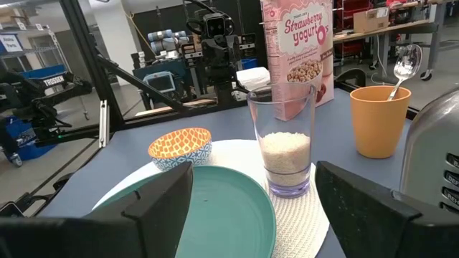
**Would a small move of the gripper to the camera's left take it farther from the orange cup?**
yes

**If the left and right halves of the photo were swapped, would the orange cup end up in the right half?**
no

